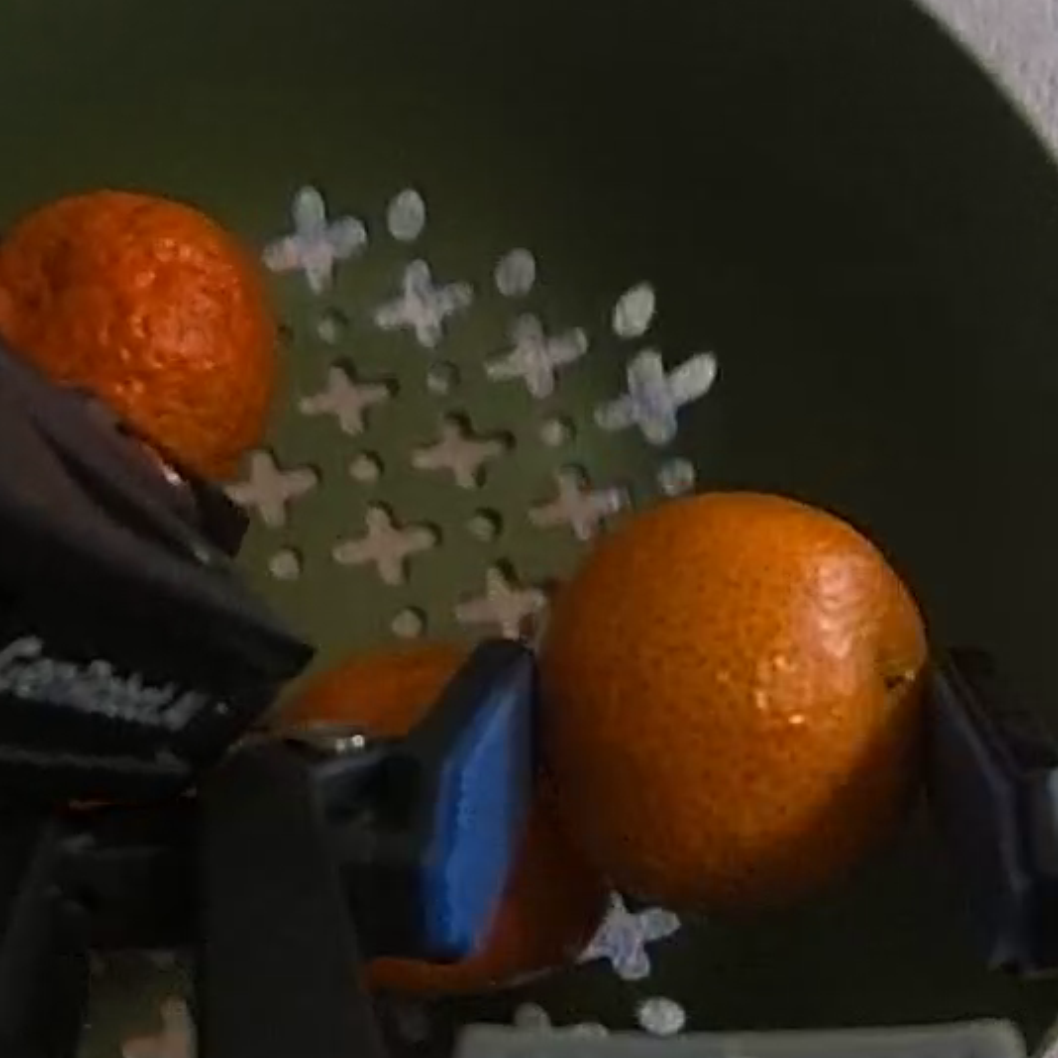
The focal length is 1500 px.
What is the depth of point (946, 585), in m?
0.196
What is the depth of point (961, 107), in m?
0.197
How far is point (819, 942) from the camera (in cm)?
16.6
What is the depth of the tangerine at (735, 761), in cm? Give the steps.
Real span ~ 4.0 cm
Edge pixels: (735, 492), (735, 908)
Span in the image = 908 - 492 = 416 px
Distance = focal length * real span / span in the image = 1500 * 4.0 / 416 = 14.4 cm
